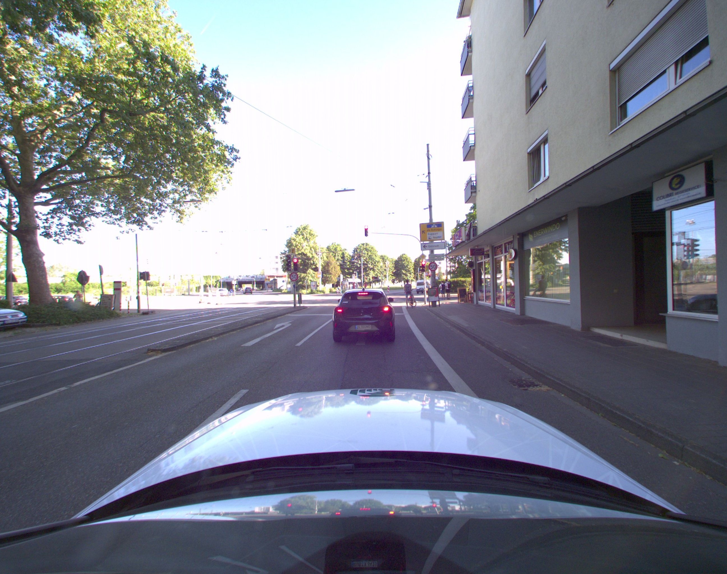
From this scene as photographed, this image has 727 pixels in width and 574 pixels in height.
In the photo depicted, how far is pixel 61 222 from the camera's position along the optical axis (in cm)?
1764

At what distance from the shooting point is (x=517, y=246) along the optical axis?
416 inches

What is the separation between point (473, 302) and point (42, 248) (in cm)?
2519

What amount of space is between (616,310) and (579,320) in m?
0.89

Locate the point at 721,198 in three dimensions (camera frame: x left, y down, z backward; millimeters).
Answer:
(-5118, -1239, -3945)

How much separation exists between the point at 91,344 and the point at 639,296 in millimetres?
15012

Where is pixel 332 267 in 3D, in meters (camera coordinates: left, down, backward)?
(8.78, -4.35, -66.93)

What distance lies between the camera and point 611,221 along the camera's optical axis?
695 centimetres

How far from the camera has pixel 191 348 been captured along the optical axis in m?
6.75

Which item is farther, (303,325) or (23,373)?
(303,325)

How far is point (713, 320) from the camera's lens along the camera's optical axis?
4097 millimetres

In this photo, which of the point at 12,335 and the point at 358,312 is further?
the point at 12,335

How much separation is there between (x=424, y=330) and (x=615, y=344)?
4609mm

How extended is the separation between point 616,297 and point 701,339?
9.24ft

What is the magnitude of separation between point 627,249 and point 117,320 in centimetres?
2226

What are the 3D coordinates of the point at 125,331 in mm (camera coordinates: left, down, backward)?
(8899, 1670, -9969)

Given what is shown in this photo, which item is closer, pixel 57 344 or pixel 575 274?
pixel 575 274

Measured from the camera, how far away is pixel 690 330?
4555 mm

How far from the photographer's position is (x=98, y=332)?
1001 cm

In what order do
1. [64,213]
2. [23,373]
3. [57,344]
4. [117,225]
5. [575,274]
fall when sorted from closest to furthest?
1. [23,373]
2. [575,274]
3. [57,344]
4. [64,213]
5. [117,225]

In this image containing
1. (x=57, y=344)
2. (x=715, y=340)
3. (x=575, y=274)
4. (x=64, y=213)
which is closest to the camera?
(x=715, y=340)

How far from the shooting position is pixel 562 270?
29.7 feet

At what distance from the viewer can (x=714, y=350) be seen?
409 cm
